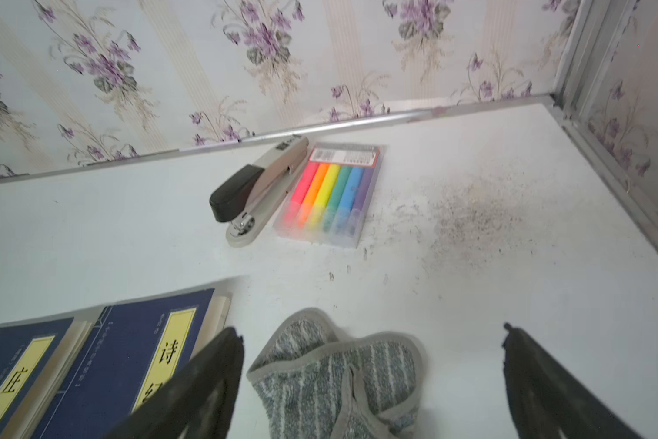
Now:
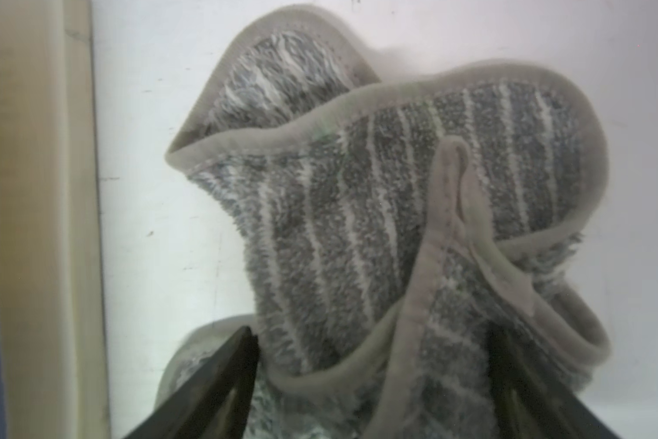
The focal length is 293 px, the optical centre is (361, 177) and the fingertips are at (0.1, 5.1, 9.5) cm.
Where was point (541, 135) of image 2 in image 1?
[400, 365]
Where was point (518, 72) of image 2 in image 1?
[392, 337]
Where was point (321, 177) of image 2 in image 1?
[307, 382]
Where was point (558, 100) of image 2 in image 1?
[406, 349]
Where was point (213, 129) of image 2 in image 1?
[267, 362]
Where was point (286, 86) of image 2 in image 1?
[301, 342]
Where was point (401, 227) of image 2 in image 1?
[337, 407]
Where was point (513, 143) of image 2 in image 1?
[390, 369]
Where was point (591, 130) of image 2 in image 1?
[418, 363]
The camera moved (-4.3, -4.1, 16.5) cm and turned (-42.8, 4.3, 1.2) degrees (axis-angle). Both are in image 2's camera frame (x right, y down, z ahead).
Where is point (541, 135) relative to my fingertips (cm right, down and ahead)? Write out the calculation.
In image 1: (400, 365)
Lens distortion: small
Corrected for the turn = (400, 365) rotated by (42.8, -4.3, -1.2) degrees = (374, 124)
Shift in x = 374 - 541 = -167 px
Pixels from centre = 374 - 361 = 13 px
Depth = (focal length * move right - pixels from centre * move ahead) / shift = (293 * (-4.3) - 13 * 16.5) / (-167) = (-1259.9 - 214.5) / (-167) = -1474.4 / (-167) = 8.8 cm
Right of the camera = (x - centre x) * depth / focal length = (541 - 361) * 8.8 / 293 = 5.4 cm
Down from the camera = (y - centre y) * depth / focal length = (135 - 177) * 8.8 / 293 = -1.3 cm
From the fingertips = (right, down, depth) - fingertips = (5.4, -1.3, 8.8) - (0.1, 5.1, 9.5) = (5.3, -6.4, -0.7) cm
Would closing now pinch that exact spot? no
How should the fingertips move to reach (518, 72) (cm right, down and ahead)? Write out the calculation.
In image 1: (392, 337)
Lens distortion: small
Corrected for the turn = (392, 337) rotated by (42.8, -4.3, -1.2) degrees = (368, 102)
Shift in x = 368 - 518 = -150 px
Pixels from centre = 368 - 361 = 7 px
Depth = (focal length * move right - pixels from centre * move ahead) / shift = (293 * (-4.3) - 7 * 16.5) / (-150) = (-1259.9 - 115.5) / (-150) = -1375.4 / (-150) = 9.2 cm
Right of the camera ≈ 5.0 cm
Down from the camera ≈ -3.1 cm
From the fingertips = (right, down, depth) - fingertips = (5.0, -3.1, 9.2) - (0.1, 5.1, 9.5) = (4.9, -8.2, -0.3) cm
Would closing now pinch that exact spot? no
